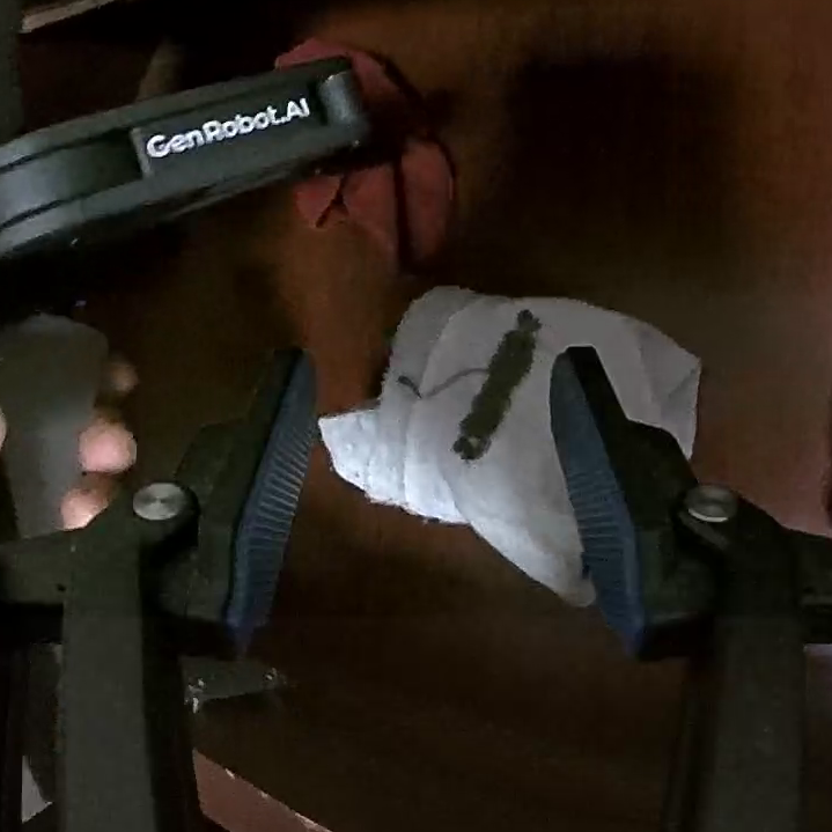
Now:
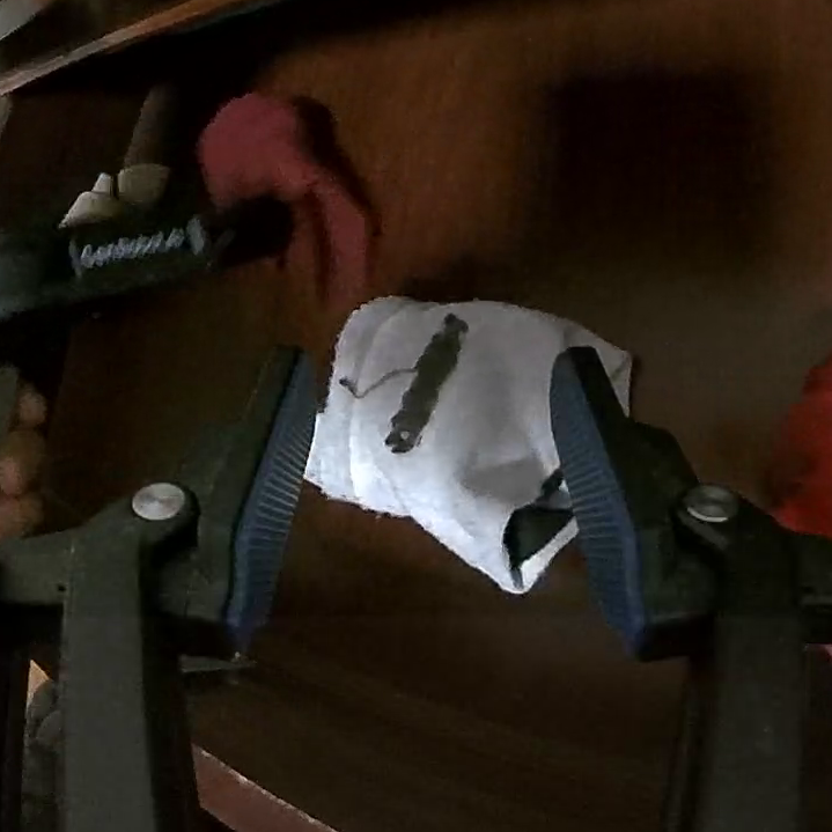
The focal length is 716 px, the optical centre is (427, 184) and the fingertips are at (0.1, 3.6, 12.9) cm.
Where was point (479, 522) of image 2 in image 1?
[552, 535]
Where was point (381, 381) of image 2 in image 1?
[450, 381]
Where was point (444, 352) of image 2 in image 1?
[519, 351]
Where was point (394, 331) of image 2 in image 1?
[463, 326]
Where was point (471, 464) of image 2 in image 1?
[546, 473]
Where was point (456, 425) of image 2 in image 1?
[528, 430]
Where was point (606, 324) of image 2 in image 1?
[679, 329]
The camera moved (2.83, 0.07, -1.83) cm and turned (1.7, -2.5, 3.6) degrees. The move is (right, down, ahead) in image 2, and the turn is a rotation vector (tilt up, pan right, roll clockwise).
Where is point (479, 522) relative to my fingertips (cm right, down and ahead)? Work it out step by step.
Same point in image 1: (552, 535)
Lens distortion: noticeable, but triangulation still works here
Without the rotation = (552, 535) rotated by (-1.7, 2.5, -3.6) degrees = (610, 555)
Shift in x = 610 - 479 = 131 px
Pixels from centre = 610 - 427 = 183 px
Depth = (focal length * move right - pixels from centre * move ahead) / shift = (716 * 2.83 - 183 * (-1.83)) / 131 = (2026.28 - (-334.89)) / 131 = 2361.17 / 131 = 18.0 cm
Right of the camera: about 1.4 cm
Down from the camera: about 9.2 cm
Offset = (right, down, depth) - fingertips = (1.4, 9.2, 18.0) - (0.1, 3.6, 12.9) = (1.3, 5.6, 5.1) cm
Between the fingers? no
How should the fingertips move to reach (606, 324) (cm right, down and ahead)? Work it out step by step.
Same point in image 1: (679, 329)
Lens distortion: noticeable, but triangulation still works here
Without the rotation = (679, 329) rotated by (-1.7, 2.5, -3.6) degrees = (726, 336)
Shift in x = 726 - 606 = 120 px
Pixels from centre = 726 - 427 = 299 px
Depth = (focal length * move right - pixels from centre * move ahead) / shift = (716 * 2.83 - 299 * (-1.83)) / 120 = (2026.28 - (-547.17)) / 120 = 2573.45 / 120 = 21.4 cm
Right of the camera: about 5.6 cm
Down from the camera: about 4.4 cm
Offset = (right, down, depth) - fingertips = (5.6, 4.4, 21.4) - (0.1, 3.6, 12.9) = (5.5, 0.8, 8.5) cm
Between the fingers? no
